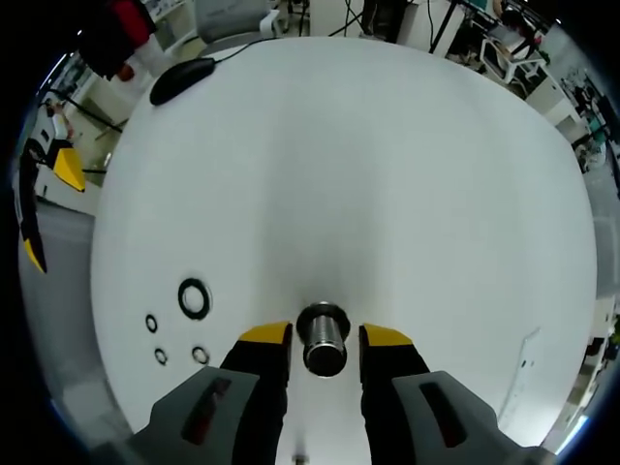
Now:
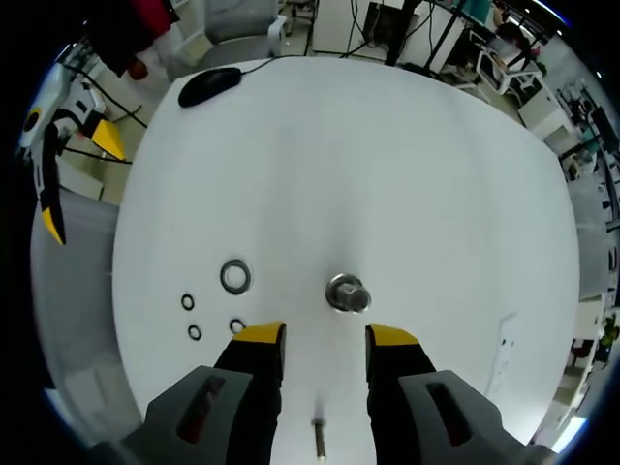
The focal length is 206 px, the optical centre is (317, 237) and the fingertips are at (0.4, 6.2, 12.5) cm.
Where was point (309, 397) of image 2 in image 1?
[288, 433]
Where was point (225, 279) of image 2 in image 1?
[184, 301]
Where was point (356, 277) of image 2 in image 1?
[336, 305]
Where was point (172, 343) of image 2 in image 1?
[142, 366]
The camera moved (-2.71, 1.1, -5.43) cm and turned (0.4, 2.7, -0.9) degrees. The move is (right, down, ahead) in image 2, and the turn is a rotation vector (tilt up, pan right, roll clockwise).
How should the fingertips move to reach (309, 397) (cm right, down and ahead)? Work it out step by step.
Match in image 1: (288, 433)
Lens distortion: too large to triangulate
Depth ≈ 17.0 cm
Right of the camera ≈ -0.8 cm
Down from the camera ≈ 17.1 cm
Offset = (right, down, depth) − fingertips = (-0.8, 17.1, 17.0) − (0.4, 6.2, 12.5) = (-1.2, 10.9, 4.5) cm
If I closed now, would that point be between the fingertips? no
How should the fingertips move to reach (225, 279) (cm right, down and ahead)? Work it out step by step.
Match in image 1: (184, 301)
Lens distortion: too large to triangulate
Depth ≈ 19.1 cm
Right of the camera ≈ -9.3 cm
Down from the camera ≈ 4.3 cm
Offset = (right, down, depth) − fingertips = (-9.3, 4.3, 19.1) − (0.4, 6.2, 12.5) = (-9.7, -1.9, 6.6) cm
If I closed now, would that point be between the fingertips? no
